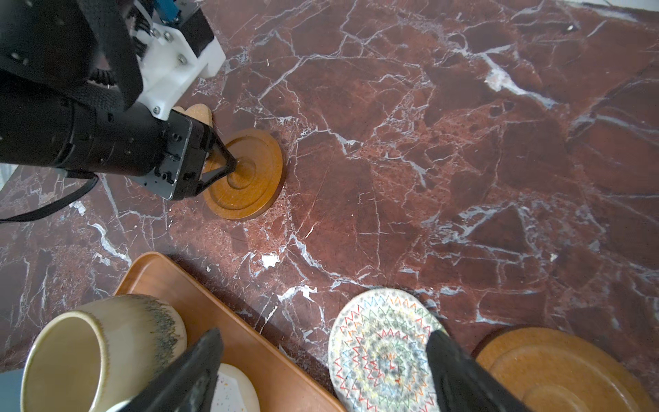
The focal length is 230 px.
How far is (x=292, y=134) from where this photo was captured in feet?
0.939

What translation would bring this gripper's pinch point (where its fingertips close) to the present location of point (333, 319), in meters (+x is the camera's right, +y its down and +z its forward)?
(0.013, 0.049, 0.126)

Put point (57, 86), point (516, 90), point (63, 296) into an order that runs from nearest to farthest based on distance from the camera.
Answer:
1. point (57, 86)
2. point (516, 90)
3. point (63, 296)

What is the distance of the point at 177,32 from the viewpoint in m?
0.179

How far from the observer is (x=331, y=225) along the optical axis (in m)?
0.243

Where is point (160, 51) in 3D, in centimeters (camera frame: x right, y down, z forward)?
(-12.6, -11.5, 18.3)

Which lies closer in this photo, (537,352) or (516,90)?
(537,352)

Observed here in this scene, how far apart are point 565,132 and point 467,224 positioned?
11.6 centimetres

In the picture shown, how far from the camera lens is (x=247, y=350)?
0.231m

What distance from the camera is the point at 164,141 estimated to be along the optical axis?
192 millimetres

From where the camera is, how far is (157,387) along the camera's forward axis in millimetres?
65

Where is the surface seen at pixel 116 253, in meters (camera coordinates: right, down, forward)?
(-0.276, 0.059, 0.314)

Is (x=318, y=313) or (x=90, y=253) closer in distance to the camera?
(x=318, y=313)

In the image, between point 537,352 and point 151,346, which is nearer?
point 537,352

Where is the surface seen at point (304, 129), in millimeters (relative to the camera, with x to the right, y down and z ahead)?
(-20, -88, 283)

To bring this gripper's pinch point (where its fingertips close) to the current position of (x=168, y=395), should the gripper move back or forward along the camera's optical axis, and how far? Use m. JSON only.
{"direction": "back", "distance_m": 0.031}

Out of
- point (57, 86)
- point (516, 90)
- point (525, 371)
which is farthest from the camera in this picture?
point (516, 90)

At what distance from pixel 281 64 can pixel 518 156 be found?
0.296 meters

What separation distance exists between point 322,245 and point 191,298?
161mm

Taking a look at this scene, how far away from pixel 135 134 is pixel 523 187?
12.62 inches

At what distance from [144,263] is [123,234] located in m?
0.068

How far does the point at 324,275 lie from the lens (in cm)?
23.2

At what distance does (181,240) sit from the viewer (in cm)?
29.1

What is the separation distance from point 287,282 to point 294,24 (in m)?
0.332

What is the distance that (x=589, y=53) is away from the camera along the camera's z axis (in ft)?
0.716

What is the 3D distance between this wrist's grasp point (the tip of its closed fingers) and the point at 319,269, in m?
0.141

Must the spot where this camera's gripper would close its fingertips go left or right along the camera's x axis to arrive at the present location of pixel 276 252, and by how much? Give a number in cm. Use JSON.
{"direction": "left", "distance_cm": 4.7}
